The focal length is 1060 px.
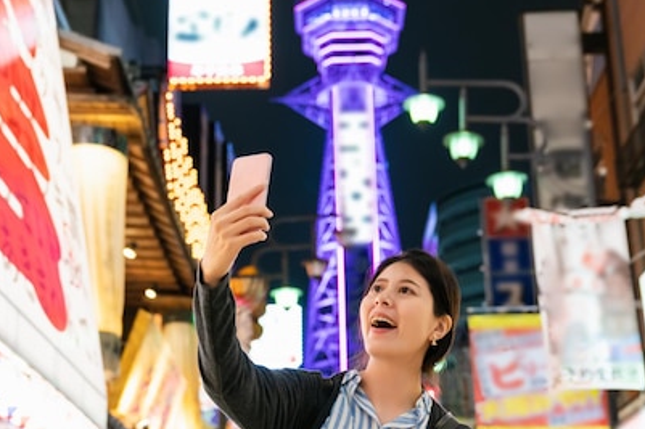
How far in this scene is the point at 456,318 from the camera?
3376 mm

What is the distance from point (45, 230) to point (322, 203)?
5169cm

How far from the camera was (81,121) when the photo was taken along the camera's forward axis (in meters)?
17.4

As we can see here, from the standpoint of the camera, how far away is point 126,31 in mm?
29473

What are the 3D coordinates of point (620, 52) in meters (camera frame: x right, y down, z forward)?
(6.67, -3.64, 24.06)

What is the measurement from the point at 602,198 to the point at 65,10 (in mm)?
13904

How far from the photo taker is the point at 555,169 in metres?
21.0

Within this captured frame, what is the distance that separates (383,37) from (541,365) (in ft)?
164

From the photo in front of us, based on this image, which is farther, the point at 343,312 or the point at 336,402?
the point at 343,312

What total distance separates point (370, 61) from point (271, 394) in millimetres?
63325

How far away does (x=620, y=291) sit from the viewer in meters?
16.3

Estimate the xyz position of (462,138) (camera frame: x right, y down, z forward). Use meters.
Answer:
(2.57, -1.39, 19.58)

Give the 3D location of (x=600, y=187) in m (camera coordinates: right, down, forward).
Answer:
(7.03, -0.69, 27.03)

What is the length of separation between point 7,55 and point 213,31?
1636 centimetres

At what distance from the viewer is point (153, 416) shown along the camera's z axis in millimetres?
23732

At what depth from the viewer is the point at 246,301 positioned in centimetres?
2550

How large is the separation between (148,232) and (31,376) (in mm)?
13454

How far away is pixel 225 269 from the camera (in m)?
2.76

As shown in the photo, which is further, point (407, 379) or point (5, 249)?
point (5, 249)

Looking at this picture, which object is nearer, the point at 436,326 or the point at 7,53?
the point at 436,326

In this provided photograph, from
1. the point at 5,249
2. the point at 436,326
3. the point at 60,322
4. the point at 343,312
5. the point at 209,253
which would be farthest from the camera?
the point at 343,312

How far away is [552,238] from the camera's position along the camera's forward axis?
16131 mm

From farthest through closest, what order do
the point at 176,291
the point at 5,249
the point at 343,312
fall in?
the point at 343,312, the point at 176,291, the point at 5,249
